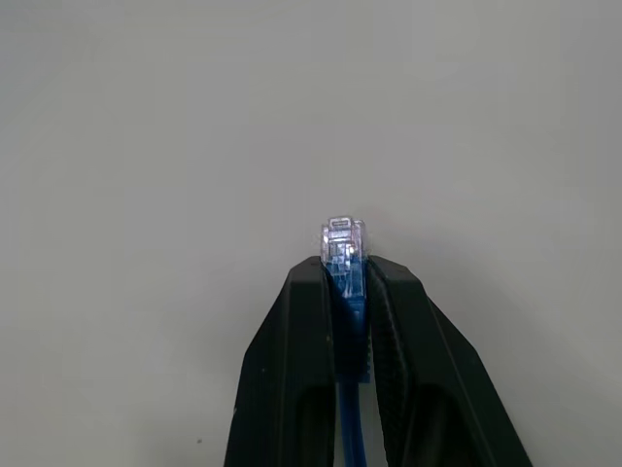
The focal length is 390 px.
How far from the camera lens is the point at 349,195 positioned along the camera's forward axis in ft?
0.39

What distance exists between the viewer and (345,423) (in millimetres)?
85

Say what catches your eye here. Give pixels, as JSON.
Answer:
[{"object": "blue cable", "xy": [345, 244]}]

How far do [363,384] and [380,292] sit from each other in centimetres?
3.8

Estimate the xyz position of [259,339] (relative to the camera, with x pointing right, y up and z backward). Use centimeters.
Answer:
(-0.8, -1.9, -6.9)

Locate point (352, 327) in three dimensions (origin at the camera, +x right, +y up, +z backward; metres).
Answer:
(0.011, -0.021, -0.087)

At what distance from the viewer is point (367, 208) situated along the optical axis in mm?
118

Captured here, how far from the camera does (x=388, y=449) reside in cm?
7.1

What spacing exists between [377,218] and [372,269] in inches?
1.36

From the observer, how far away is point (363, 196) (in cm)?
12.0

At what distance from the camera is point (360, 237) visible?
96 mm

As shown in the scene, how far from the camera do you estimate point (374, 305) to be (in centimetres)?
8.0

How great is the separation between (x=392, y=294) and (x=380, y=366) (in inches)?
0.58

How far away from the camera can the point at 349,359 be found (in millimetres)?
86
